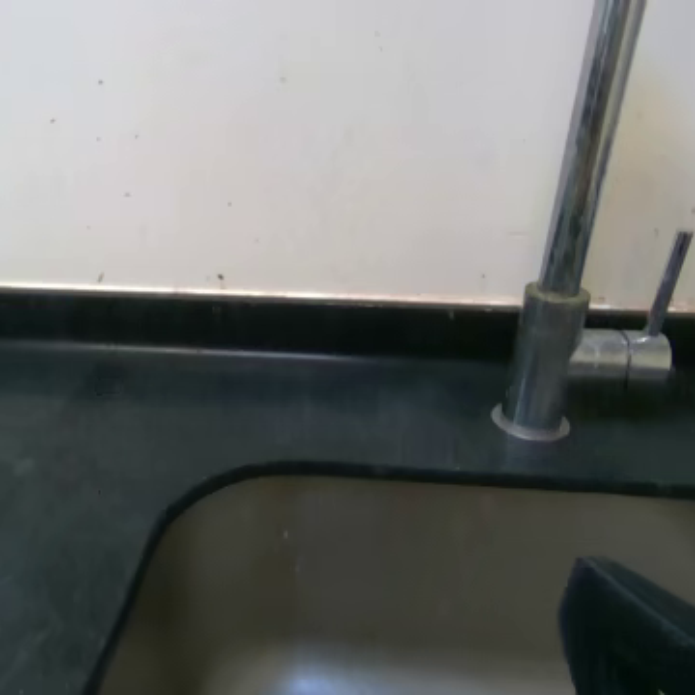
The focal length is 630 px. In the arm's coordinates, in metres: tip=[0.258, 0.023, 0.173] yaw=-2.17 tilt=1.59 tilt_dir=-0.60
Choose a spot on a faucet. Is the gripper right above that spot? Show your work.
Faucet: at (564, 354)
Going straight down, the gripper lands: below the picture
Error right in the picture ≈ 0.171 m
Error up in the picture ≈ 0.265 m
Picture right, in the arm's axes = (cos(yaw), sin(yaw)) = (cos(-2.17), sin(-2.17)) = (-0.564, -0.826)
Picture up, in the arm's axes = (-sin(yaw), cos(yaw)) = (0.826, -0.564)
Move = error right * picture right + error up * picture up = 0.171 * (-0.564, -0.826) + 0.265 * (0.826, -0.564) = (0.122, -0.291) m
Goal = tip + move = (0.258, 0.023) + (0.122, -0.291) = (0.380, -0.268) m
Length of the move = sqrt(0.122^2 + (-0.291)^2) = 0.316 m
Lined up (within 0.02 m)? 0.316 >= 0.02, so no
